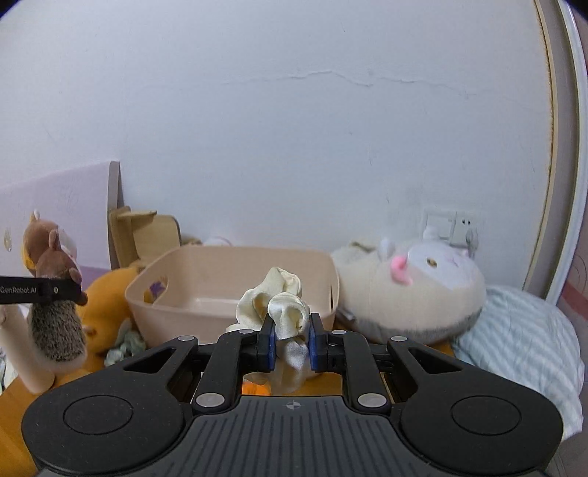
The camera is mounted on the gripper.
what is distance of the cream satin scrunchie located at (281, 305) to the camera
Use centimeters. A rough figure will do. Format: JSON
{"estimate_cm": 12}
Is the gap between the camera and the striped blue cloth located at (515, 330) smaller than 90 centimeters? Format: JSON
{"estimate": true}
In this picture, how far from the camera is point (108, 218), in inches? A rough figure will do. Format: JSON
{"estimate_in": 24}
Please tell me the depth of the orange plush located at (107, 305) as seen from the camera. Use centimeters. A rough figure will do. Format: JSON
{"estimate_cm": 35}
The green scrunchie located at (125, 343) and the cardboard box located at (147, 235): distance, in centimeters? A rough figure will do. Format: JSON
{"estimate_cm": 36}
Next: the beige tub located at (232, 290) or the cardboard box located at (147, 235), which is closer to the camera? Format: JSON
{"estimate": "beige tub"}
